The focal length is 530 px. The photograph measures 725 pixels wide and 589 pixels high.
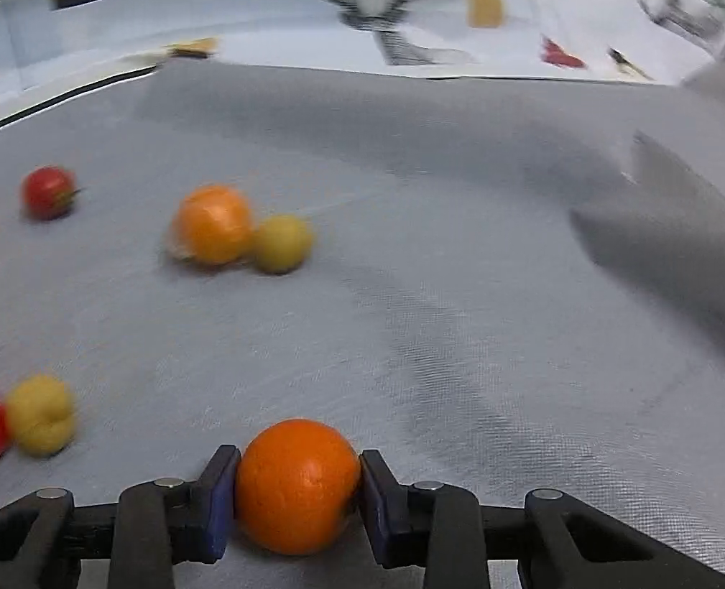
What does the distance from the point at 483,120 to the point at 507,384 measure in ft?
0.57

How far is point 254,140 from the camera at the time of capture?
326mm

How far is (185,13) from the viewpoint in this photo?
437 mm

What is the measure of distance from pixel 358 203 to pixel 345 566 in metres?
0.19

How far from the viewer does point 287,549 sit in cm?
11.5

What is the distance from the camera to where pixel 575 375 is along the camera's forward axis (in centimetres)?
20.3

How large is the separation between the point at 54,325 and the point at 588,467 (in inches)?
8.50

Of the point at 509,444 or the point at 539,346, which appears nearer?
the point at 509,444

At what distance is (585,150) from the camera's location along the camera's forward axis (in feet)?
0.93

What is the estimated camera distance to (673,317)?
0.24 m

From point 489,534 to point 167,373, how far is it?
139 millimetres

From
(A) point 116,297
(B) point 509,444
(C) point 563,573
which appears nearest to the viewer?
(C) point 563,573

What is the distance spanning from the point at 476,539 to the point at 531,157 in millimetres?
260

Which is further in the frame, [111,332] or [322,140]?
[322,140]

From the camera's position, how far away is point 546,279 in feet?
0.82

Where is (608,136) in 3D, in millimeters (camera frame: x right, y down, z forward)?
(144, -93, 281)

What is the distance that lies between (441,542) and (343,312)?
15.1 centimetres

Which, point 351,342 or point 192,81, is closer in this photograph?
point 351,342

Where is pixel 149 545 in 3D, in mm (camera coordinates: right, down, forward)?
(-31, 37, 69)

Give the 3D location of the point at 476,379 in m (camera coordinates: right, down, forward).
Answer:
(0.043, 0.031, 0.198)

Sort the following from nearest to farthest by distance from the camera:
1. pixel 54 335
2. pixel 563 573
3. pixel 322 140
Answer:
1. pixel 563 573
2. pixel 54 335
3. pixel 322 140

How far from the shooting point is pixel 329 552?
5.59 inches

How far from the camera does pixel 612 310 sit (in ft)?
0.79
